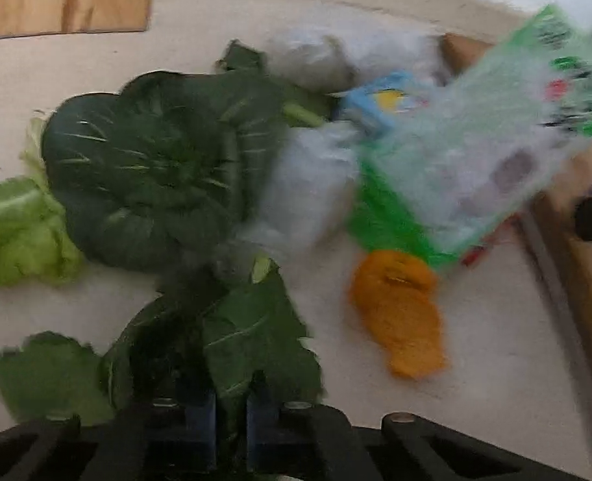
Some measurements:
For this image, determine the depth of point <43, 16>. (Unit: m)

0.293 m, roughly.

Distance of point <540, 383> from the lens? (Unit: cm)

Around 20.9 cm.

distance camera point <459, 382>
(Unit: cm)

20.1 cm, roughly.

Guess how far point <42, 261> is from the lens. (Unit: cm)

Roughly 17.9 cm.

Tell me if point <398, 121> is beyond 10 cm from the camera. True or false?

True

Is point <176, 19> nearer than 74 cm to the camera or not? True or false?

True

